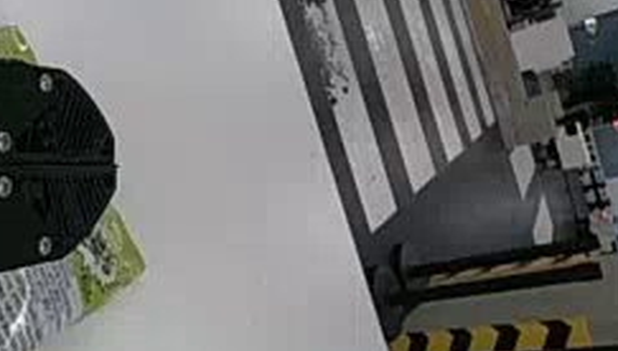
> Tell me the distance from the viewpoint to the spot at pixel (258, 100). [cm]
In camera coordinates, the spot at pixel (258, 100) has a depth of 55.0 cm.
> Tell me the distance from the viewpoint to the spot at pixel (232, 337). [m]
The estimated depth of the spot at pixel (232, 337) from the camera is 0.441 m.
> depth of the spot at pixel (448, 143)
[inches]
The camera sees the spot at pixel (448, 143) at a depth of 163.5 in.
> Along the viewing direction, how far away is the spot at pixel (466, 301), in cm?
From the viewpoint of this photo, the spot at pixel (466, 301) is 266.0 cm away.
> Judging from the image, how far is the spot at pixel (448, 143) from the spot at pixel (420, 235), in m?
The 3D distance between the spot at pixel (448, 143) and the spot at pixel (420, 235) comes to 1.188 m.
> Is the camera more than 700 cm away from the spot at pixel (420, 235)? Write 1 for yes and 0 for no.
0
